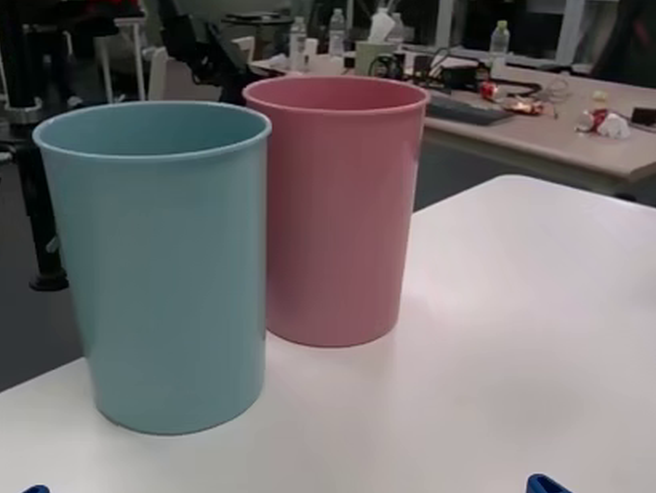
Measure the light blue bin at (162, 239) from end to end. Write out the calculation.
True size ≈ 26.4 cm
Edges: (152, 103), (152, 431)
Apparent size = 431 - 103 = 328 px
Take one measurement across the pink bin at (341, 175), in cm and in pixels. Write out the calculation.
True size ≈ 26.6 cm
Edges: (336, 77), (336, 346)
Apparent size = 346 - 77 = 269 px
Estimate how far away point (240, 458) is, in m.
0.473
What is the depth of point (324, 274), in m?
0.562
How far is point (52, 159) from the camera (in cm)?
39.5
